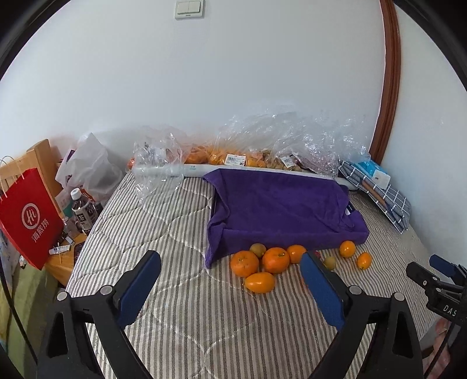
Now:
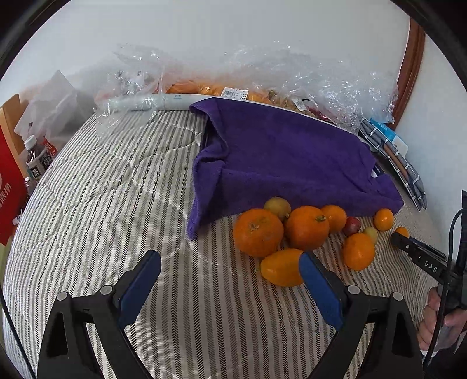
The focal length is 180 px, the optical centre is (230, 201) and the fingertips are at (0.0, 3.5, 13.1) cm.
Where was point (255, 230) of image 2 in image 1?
[240, 262]
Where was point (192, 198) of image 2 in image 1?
[207, 246]
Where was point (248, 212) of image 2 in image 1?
[238, 252]
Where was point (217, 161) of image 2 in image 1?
[221, 224]
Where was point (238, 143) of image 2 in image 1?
[237, 205]
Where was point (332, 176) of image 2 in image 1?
[305, 222]
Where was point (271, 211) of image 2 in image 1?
[253, 252]
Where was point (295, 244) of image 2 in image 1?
[266, 270]
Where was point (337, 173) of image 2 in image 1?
[312, 219]
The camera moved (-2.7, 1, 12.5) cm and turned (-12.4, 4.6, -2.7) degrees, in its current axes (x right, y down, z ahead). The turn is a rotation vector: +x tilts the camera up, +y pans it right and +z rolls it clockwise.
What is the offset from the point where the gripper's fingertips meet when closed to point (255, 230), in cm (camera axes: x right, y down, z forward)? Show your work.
In image 1: (240, 262)
Lens distortion: small
Corrected for the turn = (240, 262) rotated by (12.4, -4.6, 2.7) degrees = (224, 221)
Parallax in x = 224 - 255 = -31 px
Pixels from centre = 224 - 230 = -6 px
Depth = (focal length × move right - pixels from centre × move ahead) / parallax = (180 × (-2.7) - (-6) × 12.5) / (-31) = (-486 - (-75)) / (-31) = -411 / (-31) = 13.3 cm
Right of the camera = (x - centre x) × depth / focal length = (255 - 230) × 13.3 / 180 = 1.8 cm
Down from the camera = (y - centre y) × depth / focal length = (230 - 201) × 13.3 / 180 = 2.1 cm
Offset = (right, down, depth) - fingertips = (1.8, 2.1, 13.3) - (0.0, 3.5, 13.1) = (1.8, -1.4, 0.2) cm
Between the fingers? maybe
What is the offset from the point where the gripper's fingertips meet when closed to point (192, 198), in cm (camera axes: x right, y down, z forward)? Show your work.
In image 1: (207, 246)
Lens distortion: small
Corrected for the turn = (207, 246) rotated by (12.4, -4.6, 2.7) degrees = (192, 205)
Parallax in y = 205 - 198 = 7 px, too small to triangulate
Depth by eye ≈ 17.9 cm
Right of the camera = (x - centre x) × depth / focal length = (192 - 230) × 17.9 / 180 = -3.8 cm
Down from the camera = (y - centre y) × depth / focal length = (198 - 201) × 17.9 / 180 = -0.3 cm
Offset = (right, down, depth) - fingertips = (-3.8, -0.3, 17.9) - (0.0, 3.5, 13.1) = (-3.8, -3.8, 4.8) cm
Between the fingers? no
